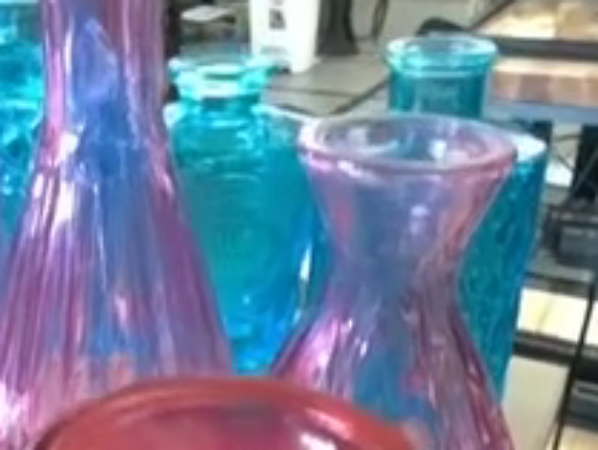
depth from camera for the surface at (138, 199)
19.3 centimeters
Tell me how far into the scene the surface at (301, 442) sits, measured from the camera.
10.2 centimeters
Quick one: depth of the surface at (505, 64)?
161.1 centimeters
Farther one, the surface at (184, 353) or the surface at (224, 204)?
The surface at (224, 204)
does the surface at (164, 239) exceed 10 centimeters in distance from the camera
Yes
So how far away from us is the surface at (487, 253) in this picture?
27.1 centimeters
